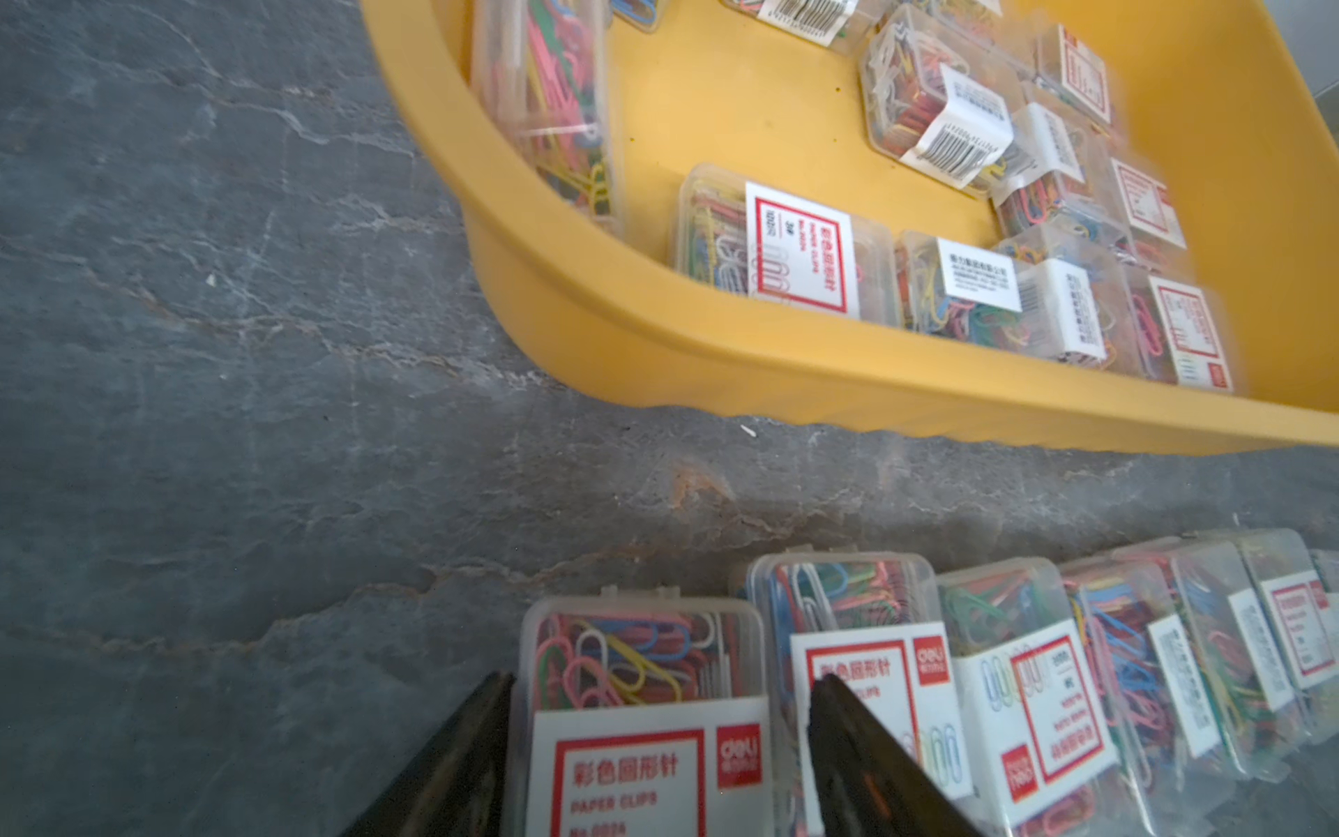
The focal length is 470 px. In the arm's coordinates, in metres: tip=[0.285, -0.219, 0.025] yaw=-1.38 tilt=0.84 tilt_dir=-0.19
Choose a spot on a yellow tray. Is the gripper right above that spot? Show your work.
Yellow tray: at (736, 97)
Where the gripper would land: (631, 668)
Error right in the image ~ 0.036 m
Error up in the image ~ 0.179 m
Image right, in the arm's axes = (cos(yaw), sin(yaw)) = (cos(-1.38), sin(-1.38)) = (0.190, -0.982)
Image up, in the arm's axes = (-sin(yaw), cos(yaw)) = (0.982, 0.190)
Move = error right * image right + error up * image up = 0.036 * (0.190, -0.982) + 0.179 * (0.982, 0.190) = (0.183, -0.001) m
Target = tip + move = (0.285, -0.219) + (0.183, -0.001) = (0.468, -0.220) m
Length of the move = sqrt(0.183**2 + (-0.001)**2) = 0.183 m
Lined up (within 0.02 m)? 0.183 >= 0.02, so no
